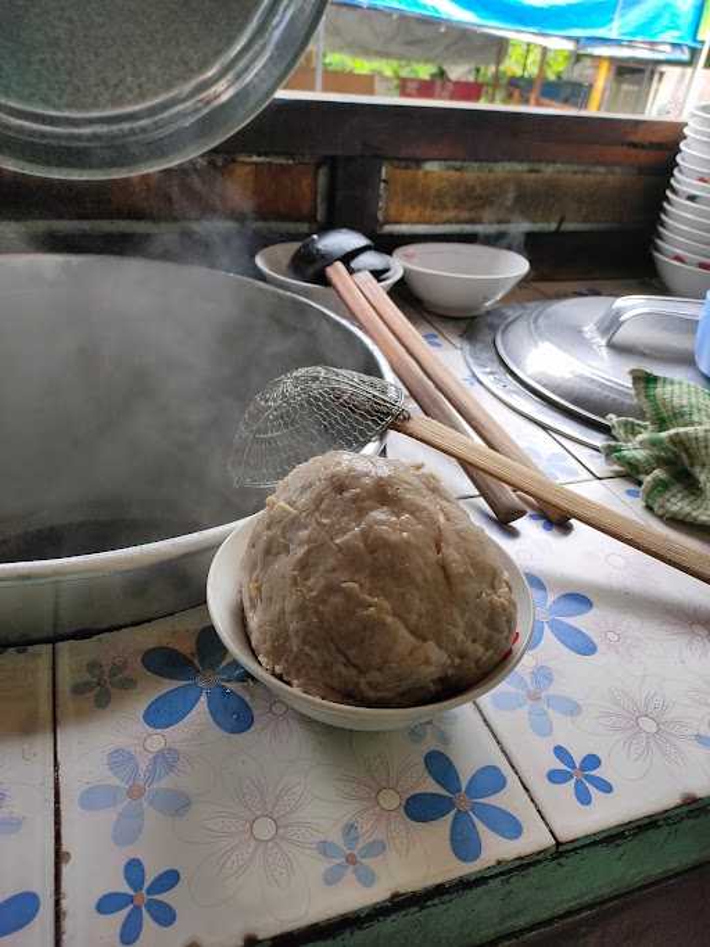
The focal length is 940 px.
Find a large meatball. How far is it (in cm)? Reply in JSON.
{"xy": [373, 587], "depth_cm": 43.1}
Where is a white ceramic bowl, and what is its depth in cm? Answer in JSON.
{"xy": [329, 710], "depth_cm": 42.7}
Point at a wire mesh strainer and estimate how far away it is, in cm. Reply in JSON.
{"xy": [309, 420], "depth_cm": 68.5}
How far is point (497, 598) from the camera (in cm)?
44.9
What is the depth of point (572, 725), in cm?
49.5
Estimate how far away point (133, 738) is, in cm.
46.9
